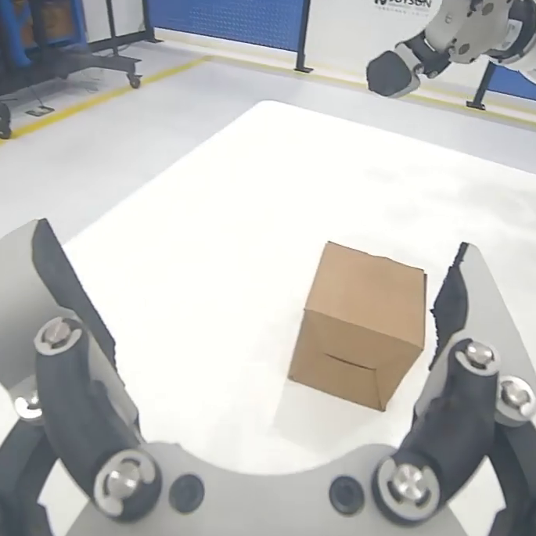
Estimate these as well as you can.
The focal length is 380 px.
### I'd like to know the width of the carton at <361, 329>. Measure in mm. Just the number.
76

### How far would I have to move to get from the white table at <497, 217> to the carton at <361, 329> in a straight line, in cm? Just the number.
40.8

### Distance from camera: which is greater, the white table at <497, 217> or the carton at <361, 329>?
white table

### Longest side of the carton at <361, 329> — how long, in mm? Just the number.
110

